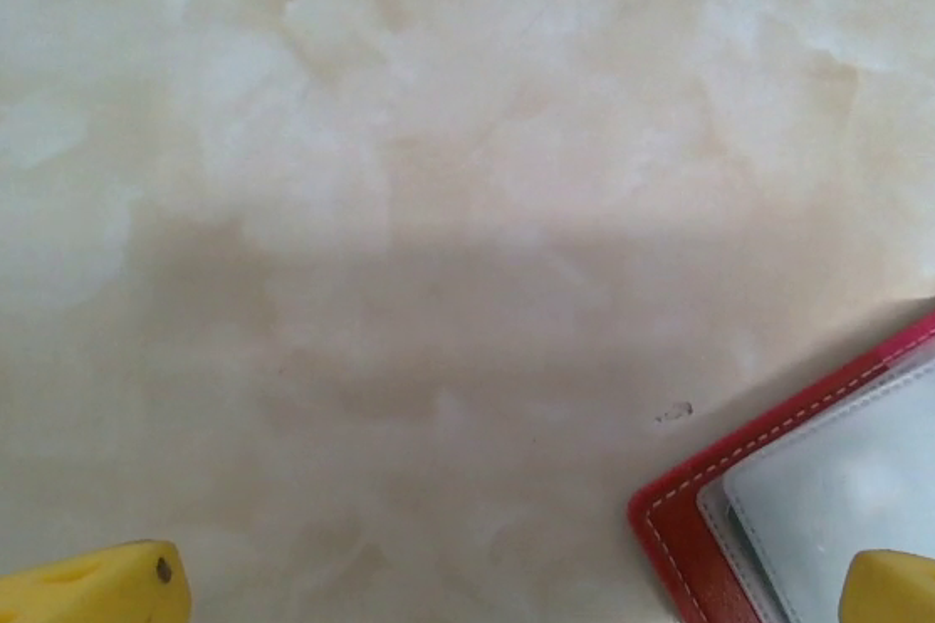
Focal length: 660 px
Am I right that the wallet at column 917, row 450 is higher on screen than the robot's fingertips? Yes
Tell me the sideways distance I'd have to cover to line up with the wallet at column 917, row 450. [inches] Right: 3 inches
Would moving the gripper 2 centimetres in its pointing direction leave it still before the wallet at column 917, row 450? Yes
